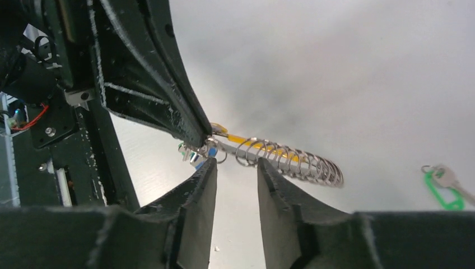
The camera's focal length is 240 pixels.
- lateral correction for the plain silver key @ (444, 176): Right.
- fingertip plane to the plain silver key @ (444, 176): 0.051 m.
